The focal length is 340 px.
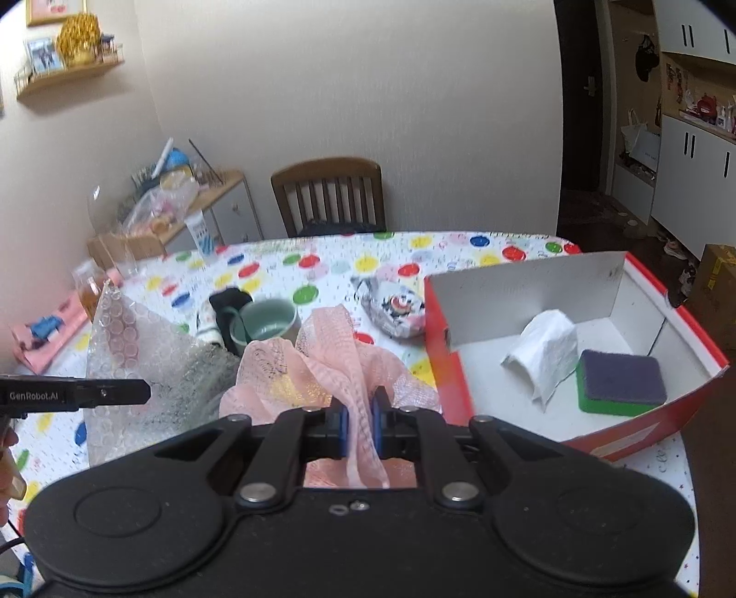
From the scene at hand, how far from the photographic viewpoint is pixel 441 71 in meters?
0.94

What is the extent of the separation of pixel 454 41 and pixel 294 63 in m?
0.57

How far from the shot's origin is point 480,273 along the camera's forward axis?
1.141ft

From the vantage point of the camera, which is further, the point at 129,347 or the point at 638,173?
the point at 638,173

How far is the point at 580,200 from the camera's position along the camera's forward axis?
7.534 feet

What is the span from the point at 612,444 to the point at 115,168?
1.45 meters

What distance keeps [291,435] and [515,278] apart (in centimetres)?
33.9

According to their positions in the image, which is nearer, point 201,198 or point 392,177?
point 201,198

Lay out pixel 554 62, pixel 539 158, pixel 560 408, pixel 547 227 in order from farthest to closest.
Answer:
pixel 547 227
pixel 539 158
pixel 554 62
pixel 560 408

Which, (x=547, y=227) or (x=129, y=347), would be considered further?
(x=547, y=227)

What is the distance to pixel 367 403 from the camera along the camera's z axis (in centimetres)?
12.3

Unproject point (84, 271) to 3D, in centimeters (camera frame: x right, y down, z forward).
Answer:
(-40.3, -6.2, 38.0)

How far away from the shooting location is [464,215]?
126.7 centimetres

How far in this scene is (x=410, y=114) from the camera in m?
1.05

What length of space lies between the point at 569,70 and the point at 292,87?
235.4cm

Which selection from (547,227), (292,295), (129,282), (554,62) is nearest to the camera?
(292,295)

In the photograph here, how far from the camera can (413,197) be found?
1254 mm

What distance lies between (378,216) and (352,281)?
727 mm

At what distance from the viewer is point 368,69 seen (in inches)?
38.07

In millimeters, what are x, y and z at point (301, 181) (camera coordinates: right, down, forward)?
(-225, -509, 1235)

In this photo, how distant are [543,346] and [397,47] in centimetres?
110.8

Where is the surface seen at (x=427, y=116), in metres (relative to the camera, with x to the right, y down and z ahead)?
(0.238, -0.697, 1.050)

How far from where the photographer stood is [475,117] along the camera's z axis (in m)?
1.02
